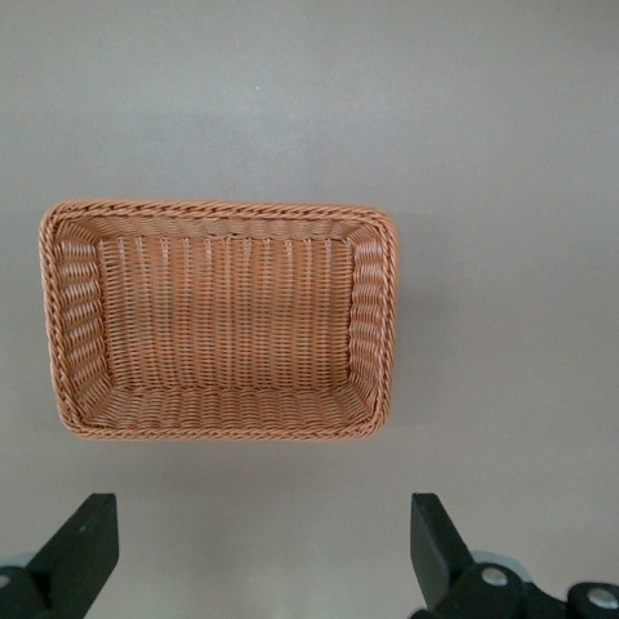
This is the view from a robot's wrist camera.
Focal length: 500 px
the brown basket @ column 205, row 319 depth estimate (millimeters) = 552
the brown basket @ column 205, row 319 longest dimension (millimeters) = 341
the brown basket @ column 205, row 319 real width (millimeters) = 241
